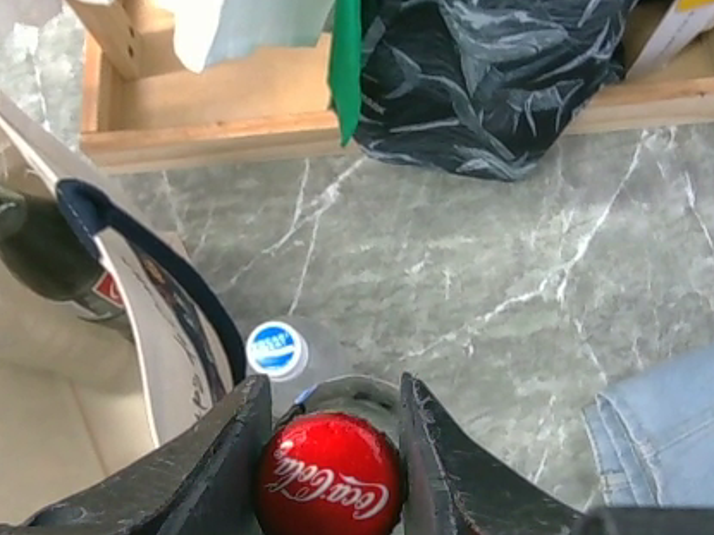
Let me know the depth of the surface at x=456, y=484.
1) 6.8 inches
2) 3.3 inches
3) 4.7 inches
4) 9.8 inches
2
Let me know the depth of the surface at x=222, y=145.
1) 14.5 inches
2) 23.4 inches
2
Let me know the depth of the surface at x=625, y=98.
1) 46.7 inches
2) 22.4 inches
2
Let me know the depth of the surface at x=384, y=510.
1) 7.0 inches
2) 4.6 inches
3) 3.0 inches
2
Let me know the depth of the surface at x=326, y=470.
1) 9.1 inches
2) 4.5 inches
2
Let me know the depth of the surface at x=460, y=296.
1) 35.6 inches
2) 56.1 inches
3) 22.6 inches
3
